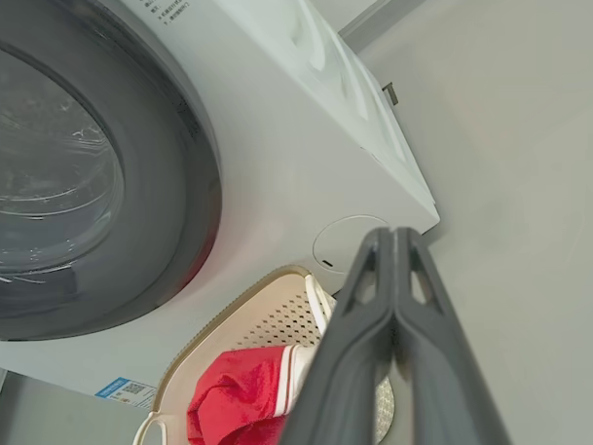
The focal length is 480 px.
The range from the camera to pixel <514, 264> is 562 mm.
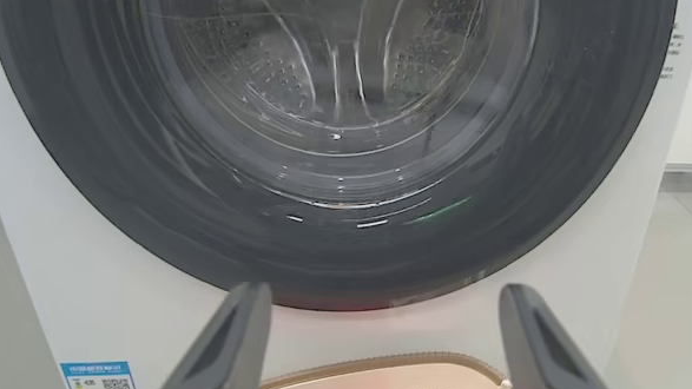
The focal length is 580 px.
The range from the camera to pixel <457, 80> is 474 mm.
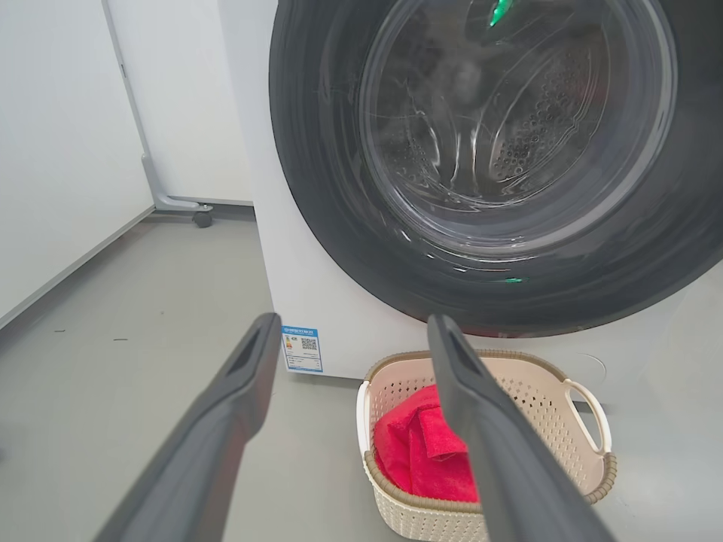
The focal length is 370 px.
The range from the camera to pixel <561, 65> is 372 mm.
